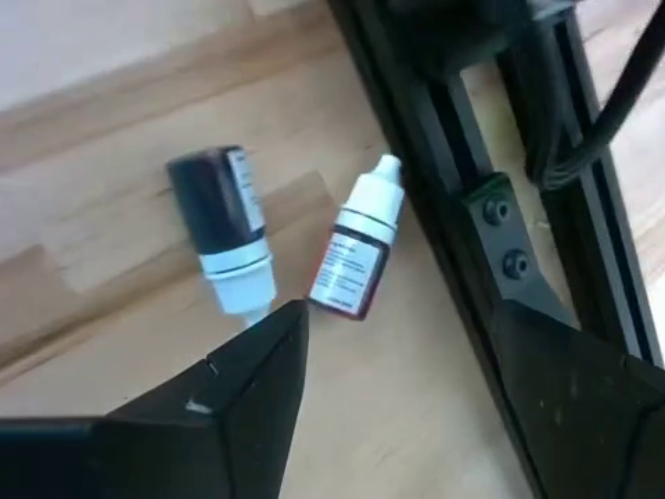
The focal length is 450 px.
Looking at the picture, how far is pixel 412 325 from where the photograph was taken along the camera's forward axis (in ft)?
0.509

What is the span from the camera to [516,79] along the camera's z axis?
15.0cm

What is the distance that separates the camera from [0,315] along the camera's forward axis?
0.110 m

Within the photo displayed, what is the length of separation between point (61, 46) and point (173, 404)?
0.091 m

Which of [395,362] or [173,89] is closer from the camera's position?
[173,89]

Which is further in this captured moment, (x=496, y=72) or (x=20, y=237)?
(x=496, y=72)

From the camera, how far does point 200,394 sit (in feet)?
0.213

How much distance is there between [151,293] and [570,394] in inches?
3.96

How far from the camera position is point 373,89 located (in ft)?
0.444

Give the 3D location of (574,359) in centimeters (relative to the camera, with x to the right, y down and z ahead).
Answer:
(4.2, 1.9, 7.5)

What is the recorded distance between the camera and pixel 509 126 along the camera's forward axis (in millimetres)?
159

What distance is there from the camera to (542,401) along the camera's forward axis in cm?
8.6

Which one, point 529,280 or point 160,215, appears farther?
point 529,280

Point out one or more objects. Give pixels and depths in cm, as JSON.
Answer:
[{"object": "black frame rail", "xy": [484, 208], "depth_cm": 13.4}]

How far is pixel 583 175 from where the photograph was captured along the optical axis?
0.157 m

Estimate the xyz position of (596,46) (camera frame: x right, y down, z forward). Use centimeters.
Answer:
(10.6, -8.2, 17.2)

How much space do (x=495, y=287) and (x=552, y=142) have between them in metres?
0.053

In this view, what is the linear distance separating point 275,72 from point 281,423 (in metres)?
0.092
